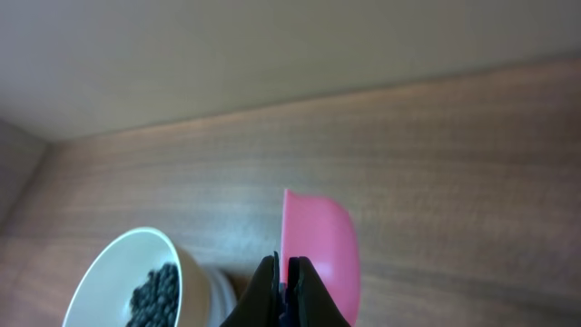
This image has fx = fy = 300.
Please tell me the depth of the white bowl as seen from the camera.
339 millimetres
